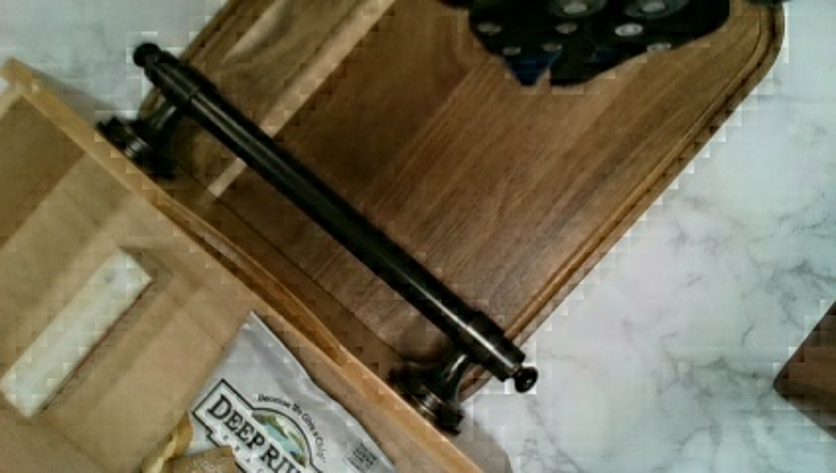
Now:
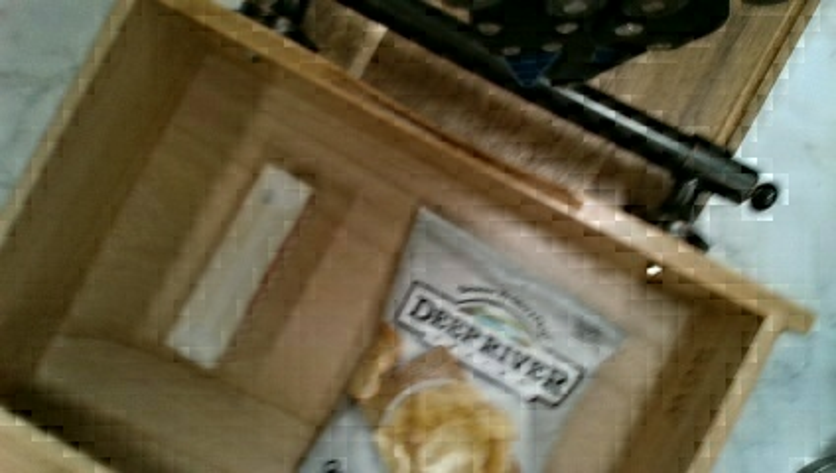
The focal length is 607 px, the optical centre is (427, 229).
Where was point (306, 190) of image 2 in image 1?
[146, 278]
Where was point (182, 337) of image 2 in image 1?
[9, 384]
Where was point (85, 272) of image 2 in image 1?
out of view
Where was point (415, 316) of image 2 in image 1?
[212, 412]
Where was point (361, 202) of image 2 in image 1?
[204, 290]
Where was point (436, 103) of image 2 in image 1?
[295, 213]
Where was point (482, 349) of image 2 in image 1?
[261, 457]
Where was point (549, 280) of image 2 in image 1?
[350, 401]
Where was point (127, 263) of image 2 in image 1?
out of view
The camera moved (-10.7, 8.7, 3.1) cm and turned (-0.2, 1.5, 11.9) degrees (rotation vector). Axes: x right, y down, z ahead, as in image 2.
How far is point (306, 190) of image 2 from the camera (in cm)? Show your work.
Match in image 1: (146, 278)
Lens distortion: small
Corrected for the turn = (146, 278) rotated by (0.2, -1.5, -11.9) degrees = (143, 336)
Disparity in x = 143 - 306 = -163 px
Pixels from centre = 143 - 427 = -284 px
Depth = (focal length * move right - pixels from centre * move ahead) / disparity = (607 * (-10.7) - (-284) * 3.1) / (-163) = (-6494.9 - (-880.4)) / (-163) = -5614.5 / (-163) = 34.4 cm
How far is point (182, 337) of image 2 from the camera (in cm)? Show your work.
Match in image 1: (9, 384)
Lens distortion: small
Corrected for the turn = (9, 384) rotated by (0.2, -1.5, -11.9) degrees = (28, 470)
Disparity in x = 28 - 182 = -154 px
Pixels from centre = 28 - 427 = -399 px
Depth = (focal length * move right - pixels from centre * move ahead) / disparity = (607 * (-10.7) - (-399) * 3.1) / (-154) = (-6494.9 - (-1236.9)) / (-154) = -5258 / (-154) = 34.1 cm
